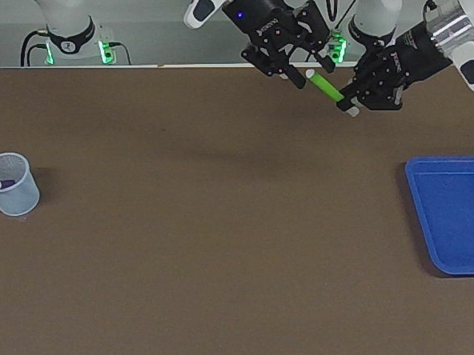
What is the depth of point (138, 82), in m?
1.207
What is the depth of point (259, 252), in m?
0.950
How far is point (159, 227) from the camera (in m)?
0.977
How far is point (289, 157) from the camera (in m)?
1.083
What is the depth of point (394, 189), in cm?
103.7
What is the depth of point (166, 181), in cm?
104.4
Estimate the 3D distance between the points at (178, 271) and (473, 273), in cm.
55.5
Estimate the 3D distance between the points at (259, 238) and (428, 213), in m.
0.344
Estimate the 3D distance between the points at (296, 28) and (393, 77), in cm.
16.2
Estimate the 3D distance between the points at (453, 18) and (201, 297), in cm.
61.1
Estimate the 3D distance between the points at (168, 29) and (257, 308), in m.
1.349
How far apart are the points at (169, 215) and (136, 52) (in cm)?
118.9
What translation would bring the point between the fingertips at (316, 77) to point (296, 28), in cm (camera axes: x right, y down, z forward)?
-3.8, -6.1, -5.5
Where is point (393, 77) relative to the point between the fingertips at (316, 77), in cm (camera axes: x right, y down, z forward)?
10.8, 0.3, -2.7
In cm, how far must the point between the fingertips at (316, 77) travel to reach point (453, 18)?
20.0
